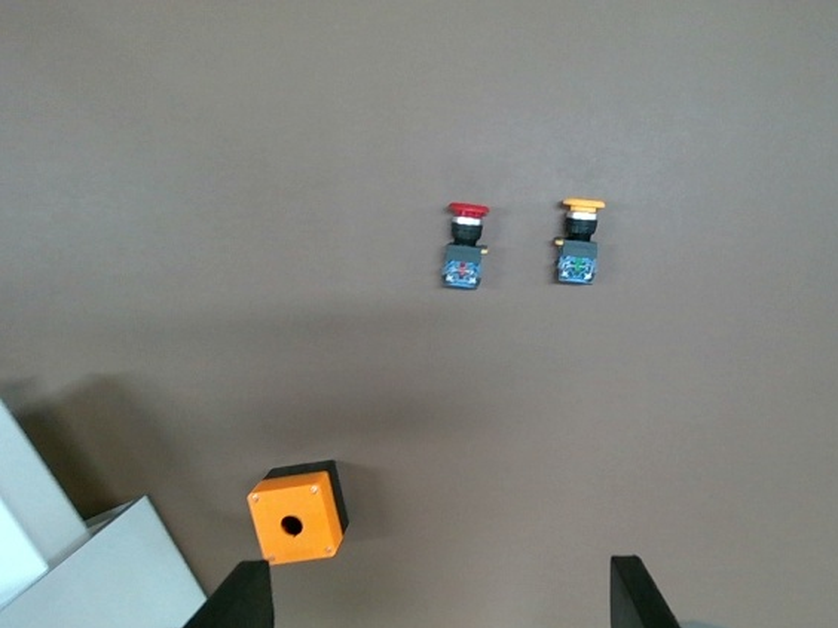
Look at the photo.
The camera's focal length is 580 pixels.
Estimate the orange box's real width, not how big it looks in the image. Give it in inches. 3.5
